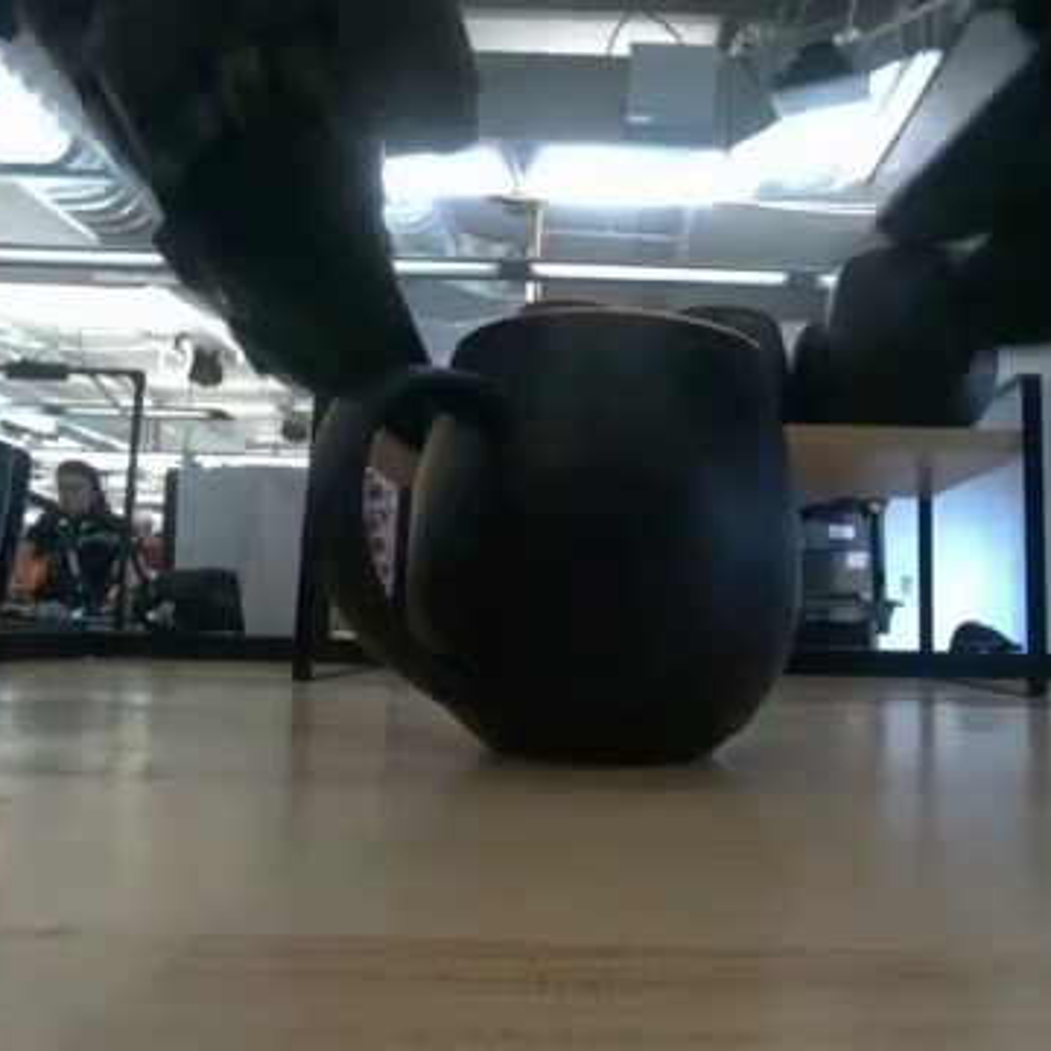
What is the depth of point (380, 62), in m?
0.284
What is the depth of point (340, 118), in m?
0.305
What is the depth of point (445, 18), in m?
0.291
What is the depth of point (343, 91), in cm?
29.1
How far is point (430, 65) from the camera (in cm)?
29.2
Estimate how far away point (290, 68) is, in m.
0.274
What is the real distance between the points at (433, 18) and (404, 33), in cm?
1.0
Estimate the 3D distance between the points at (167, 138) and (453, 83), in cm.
8.8
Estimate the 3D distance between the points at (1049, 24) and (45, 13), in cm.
28.4
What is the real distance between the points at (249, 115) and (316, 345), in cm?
6.1
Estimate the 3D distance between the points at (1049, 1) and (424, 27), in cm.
17.7
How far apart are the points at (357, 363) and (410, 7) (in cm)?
11.3
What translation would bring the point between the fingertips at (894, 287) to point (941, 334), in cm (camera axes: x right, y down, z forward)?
1.3, 0.8, 0.9
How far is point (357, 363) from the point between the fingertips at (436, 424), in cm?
3.2
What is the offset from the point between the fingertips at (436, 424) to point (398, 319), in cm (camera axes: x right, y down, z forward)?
-0.7, -2.8, -1.9
